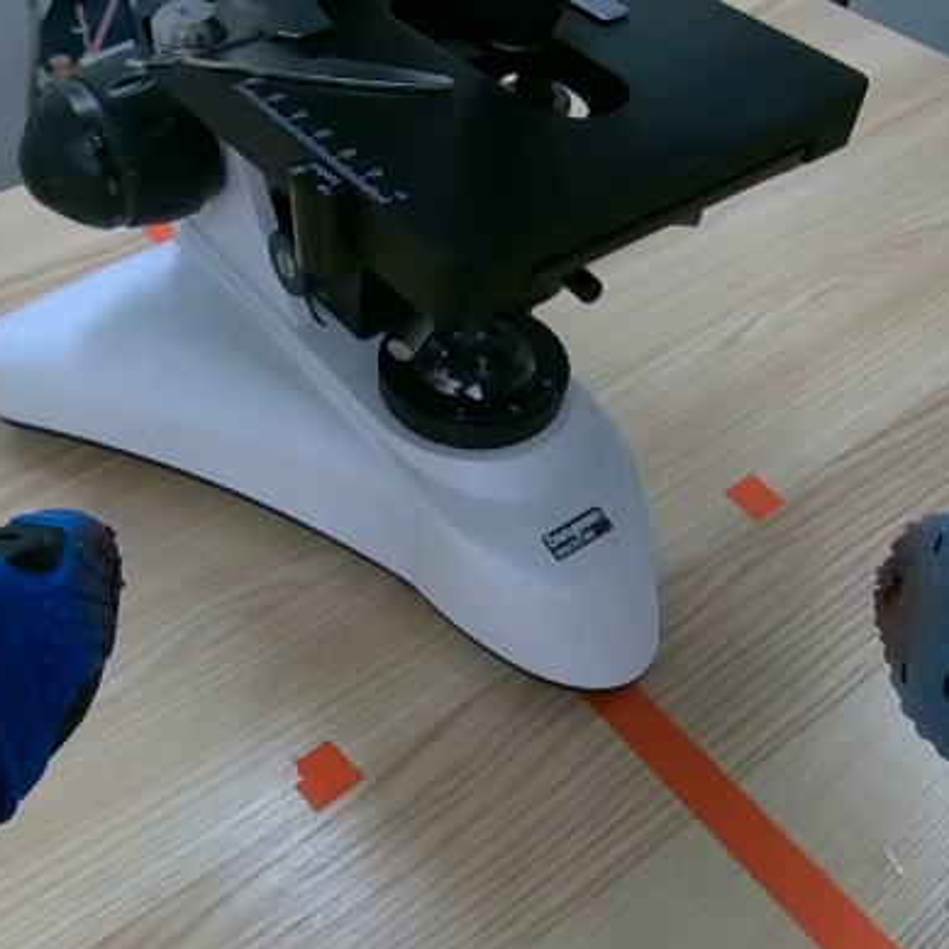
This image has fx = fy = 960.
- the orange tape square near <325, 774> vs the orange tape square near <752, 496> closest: The orange tape square near <325, 774>
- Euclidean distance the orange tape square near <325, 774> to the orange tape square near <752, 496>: 0.215 metres
